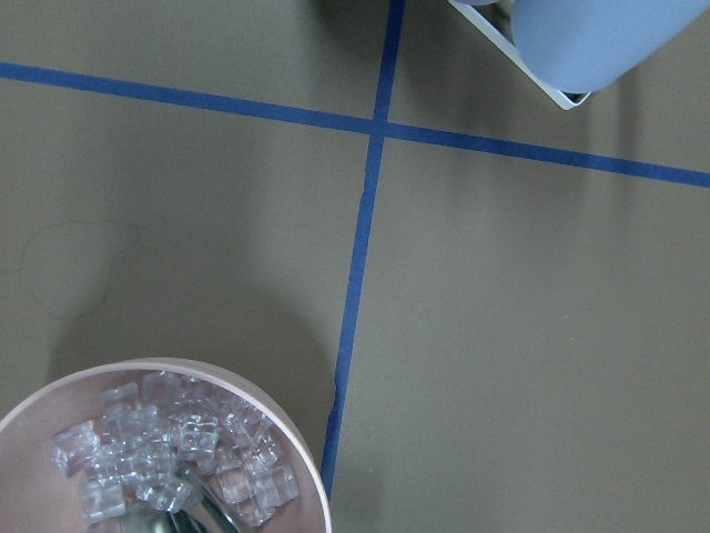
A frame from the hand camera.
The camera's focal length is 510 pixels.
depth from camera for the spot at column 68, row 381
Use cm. Looks like 26.9 centimetres.
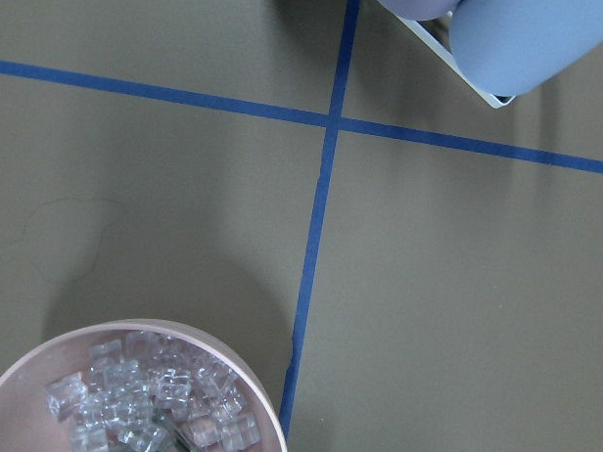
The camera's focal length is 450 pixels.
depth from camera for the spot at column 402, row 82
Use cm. Looks like 36.1 centimetres.
